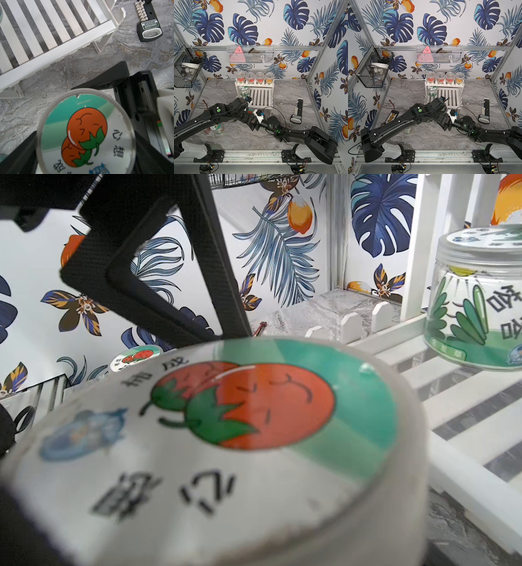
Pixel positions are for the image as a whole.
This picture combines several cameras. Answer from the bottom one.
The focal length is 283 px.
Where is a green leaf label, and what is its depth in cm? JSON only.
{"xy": [496, 298], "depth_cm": 20.0}
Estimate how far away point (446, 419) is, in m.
0.187
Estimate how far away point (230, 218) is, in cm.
63.7
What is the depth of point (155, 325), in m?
0.119
